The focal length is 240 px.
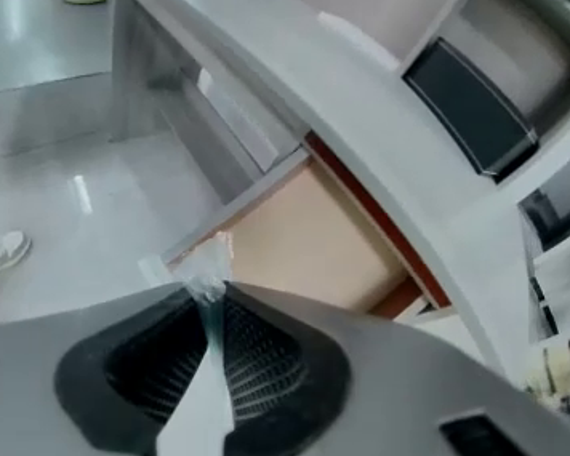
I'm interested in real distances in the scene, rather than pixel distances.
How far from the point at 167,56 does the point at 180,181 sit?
46.8 centimetres

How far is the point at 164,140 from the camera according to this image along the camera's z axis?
0.877m

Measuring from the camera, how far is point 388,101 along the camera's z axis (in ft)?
0.872

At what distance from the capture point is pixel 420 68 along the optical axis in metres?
0.346

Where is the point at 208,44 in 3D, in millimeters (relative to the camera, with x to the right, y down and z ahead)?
(-85, -229, 233)

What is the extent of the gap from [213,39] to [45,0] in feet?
5.092

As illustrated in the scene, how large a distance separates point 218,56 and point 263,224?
8.57 inches

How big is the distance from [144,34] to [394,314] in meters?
0.846

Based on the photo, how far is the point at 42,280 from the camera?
49.6cm

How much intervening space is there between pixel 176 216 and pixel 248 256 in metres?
0.590

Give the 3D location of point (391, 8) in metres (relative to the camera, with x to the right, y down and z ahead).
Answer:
(0.271, -0.446, 0.394)

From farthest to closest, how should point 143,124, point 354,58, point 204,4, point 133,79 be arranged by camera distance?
point 143,124, point 133,79, point 354,58, point 204,4

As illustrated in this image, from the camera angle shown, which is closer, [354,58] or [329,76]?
[329,76]

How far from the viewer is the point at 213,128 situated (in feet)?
2.238

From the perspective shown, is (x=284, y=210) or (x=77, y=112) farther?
(x=77, y=112)

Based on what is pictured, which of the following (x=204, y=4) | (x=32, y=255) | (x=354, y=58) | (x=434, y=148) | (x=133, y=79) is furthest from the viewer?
(x=133, y=79)

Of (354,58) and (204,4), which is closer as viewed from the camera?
(204,4)

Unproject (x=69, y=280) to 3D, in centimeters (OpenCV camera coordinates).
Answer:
(-60.9, 19.9, 54.3)

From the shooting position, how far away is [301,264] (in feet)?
1.001

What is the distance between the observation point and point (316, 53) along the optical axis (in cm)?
24.1

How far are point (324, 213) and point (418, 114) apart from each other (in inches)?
7.61

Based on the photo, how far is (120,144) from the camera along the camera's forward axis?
766 millimetres

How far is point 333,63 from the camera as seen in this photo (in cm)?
25.0
